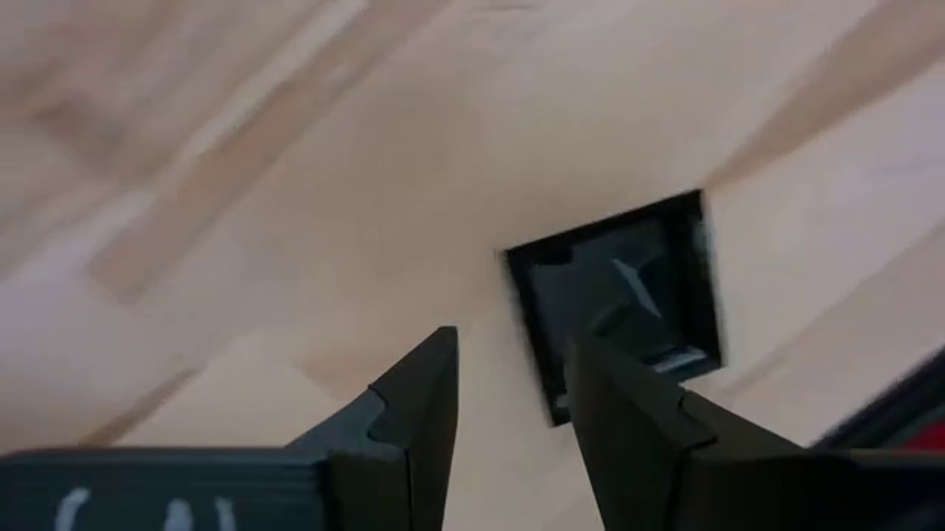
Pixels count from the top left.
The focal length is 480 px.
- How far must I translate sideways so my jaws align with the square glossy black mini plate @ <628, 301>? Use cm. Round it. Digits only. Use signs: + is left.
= -4
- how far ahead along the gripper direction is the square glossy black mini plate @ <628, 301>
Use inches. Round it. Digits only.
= 2
